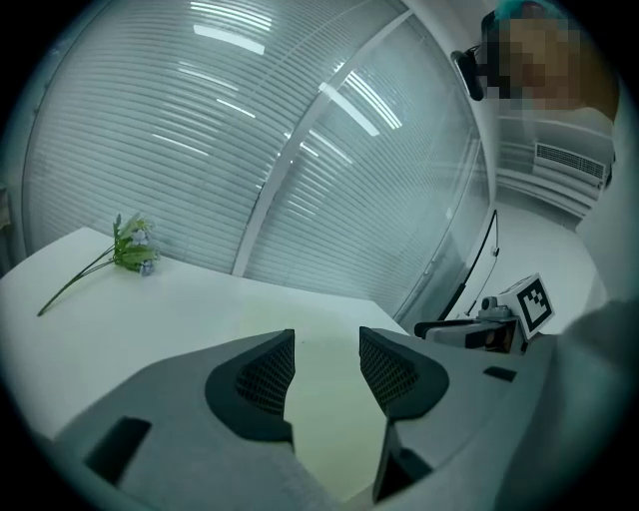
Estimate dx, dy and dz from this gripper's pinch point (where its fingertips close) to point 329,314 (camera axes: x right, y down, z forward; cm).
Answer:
(2.0, 15.1, 39.0)

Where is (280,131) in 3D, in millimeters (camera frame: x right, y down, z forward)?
(-111, -334, 327)

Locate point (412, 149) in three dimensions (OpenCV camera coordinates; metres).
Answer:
(0.410, -0.483, 0.534)

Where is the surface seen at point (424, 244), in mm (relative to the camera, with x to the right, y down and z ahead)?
(667, -77, 866)

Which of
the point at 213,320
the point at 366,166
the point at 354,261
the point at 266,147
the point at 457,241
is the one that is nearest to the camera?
the point at 213,320

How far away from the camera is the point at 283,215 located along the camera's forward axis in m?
0.43

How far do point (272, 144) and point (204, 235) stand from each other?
308mm

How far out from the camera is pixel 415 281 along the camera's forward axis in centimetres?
97.7

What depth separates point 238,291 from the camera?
1.206ft

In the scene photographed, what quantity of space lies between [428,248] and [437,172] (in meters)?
0.49

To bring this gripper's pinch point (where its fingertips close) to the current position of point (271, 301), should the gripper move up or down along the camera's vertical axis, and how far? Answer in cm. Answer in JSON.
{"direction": "down", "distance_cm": 7.9}

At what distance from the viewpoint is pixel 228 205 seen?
354 millimetres

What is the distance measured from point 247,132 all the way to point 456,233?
61.82 inches

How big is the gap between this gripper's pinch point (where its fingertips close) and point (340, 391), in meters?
0.25

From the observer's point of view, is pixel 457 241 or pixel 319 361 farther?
pixel 457 241

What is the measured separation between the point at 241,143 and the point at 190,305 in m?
0.40

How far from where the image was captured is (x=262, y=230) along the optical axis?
1.385 feet

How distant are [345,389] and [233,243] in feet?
1.52

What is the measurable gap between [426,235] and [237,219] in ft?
3.31

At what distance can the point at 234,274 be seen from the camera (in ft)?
1.36

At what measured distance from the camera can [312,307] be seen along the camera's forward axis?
0.49 meters

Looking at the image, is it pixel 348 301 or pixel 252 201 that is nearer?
pixel 252 201

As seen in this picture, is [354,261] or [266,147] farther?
[354,261]

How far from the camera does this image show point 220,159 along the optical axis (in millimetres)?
297

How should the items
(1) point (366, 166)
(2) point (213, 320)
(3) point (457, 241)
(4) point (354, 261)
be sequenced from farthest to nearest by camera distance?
(3) point (457, 241) → (4) point (354, 261) → (1) point (366, 166) → (2) point (213, 320)

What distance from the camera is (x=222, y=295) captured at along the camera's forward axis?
32.1 centimetres

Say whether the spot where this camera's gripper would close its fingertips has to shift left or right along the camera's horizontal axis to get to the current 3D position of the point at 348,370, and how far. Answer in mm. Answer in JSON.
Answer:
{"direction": "right", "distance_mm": 55}
